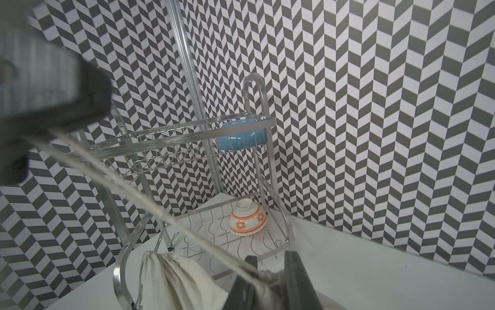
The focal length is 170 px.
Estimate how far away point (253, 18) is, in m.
0.45
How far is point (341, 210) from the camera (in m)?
0.47
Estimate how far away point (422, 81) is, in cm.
29.4
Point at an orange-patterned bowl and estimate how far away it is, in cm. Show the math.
Position in the image: (247, 221)
Edge pixels: (232, 210), (263, 227)
Apparent size = √((263 − 232)² + (227 − 210)²) = 35 px
Actual size ≈ 9.6 cm
Depth = focal length × actual size / apparent size = 170 × 9.6 / 35 = 46.6 cm
